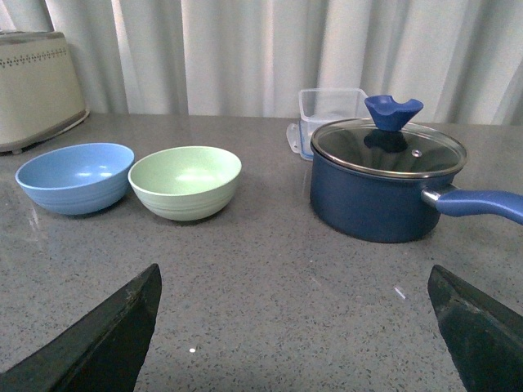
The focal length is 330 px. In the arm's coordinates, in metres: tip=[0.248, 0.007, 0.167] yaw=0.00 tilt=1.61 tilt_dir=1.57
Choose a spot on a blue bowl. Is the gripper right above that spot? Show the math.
Blue bowl: pixel (78, 175)
Spot straight below the gripper: below the picture
Offset right in the picture: about -0.269 m
Offset up in the picture: about 0.342 m
Picture right, in the arm's axes = (cos(yaw), sin(yaw)) = (cos(0.00), sin(0.00)) = (1.000, 0.000)
Picture up, in the arm's axes = (-sin(yaw), cos(yaw)) = (0.000, 1.000)
Move = offset right * picture right + offset up * picture up = -0.269 * (1.000, 0.000) + 0.342 * (0.000, 1.000) = (-0.269, 0.342) m
Goal = tip + move = (0.248, 0.007) + (-0.269, 0.342) = (-0.021, 0.349) m
Length of the move = sqrt((-0.269)^2 + 0.342^2) = 0.435 m
Lined up (within 0.02 m)? 0.435 >= 0.02, so no
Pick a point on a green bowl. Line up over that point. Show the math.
Green bowl: pixel (182, 183)
Spot straight below the gripper: below the picture
Offset right in the picture: about -0.121 m
Offset up in the picture: about 0.330 m
Picture right, in the arm's axes = (cos(yaw), sin(yaw)) = (cos(0.00), sin(0.00)) = (1.000, 0.000)
Picture up, in the arm's axes = (-sin(yaw), cos(yaw)) = (0.000, 1.000)
Move = offset right * picture right + offset up * picture up = -0.121 * (1.000, 0.000) + 0.330 * (0.000, 1.000) = (-0.121, 0.330) m
Goal = tip + move = (0.248, 0.007) + (-0.121, 0.330) = (0.127, 0.337) m
Length of the move = sqrt((-0.121)^2 + 0.330^2) = 0.351 m
Lined up already (within 0.02 m)? 0.351 >= 0.02, so no
